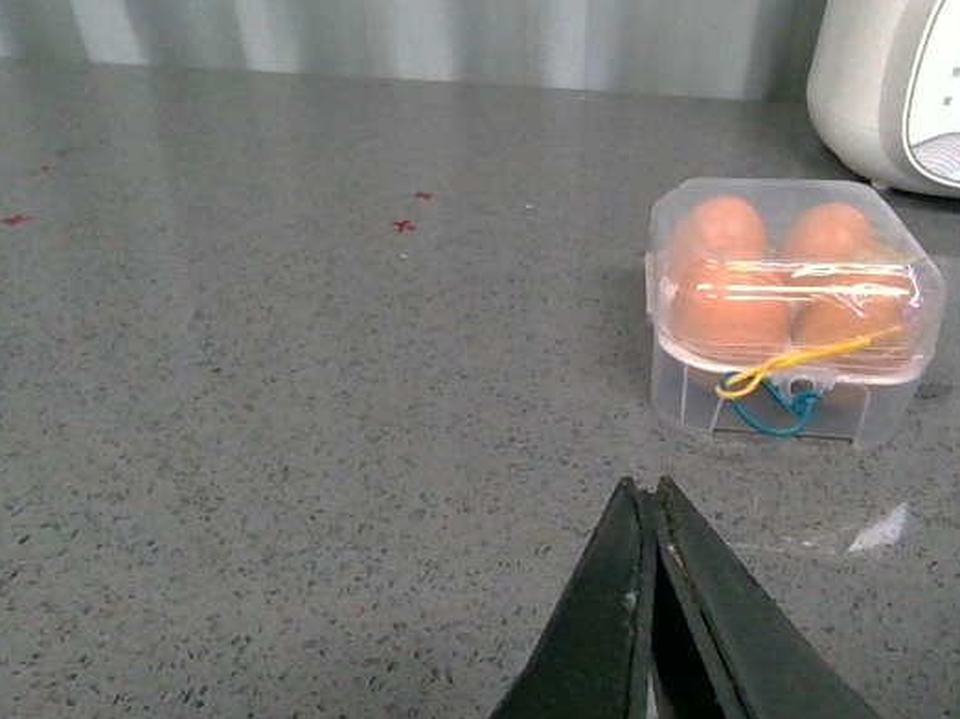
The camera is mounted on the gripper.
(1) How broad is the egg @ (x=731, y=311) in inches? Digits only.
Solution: 1.6
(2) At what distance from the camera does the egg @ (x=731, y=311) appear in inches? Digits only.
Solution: 9.7
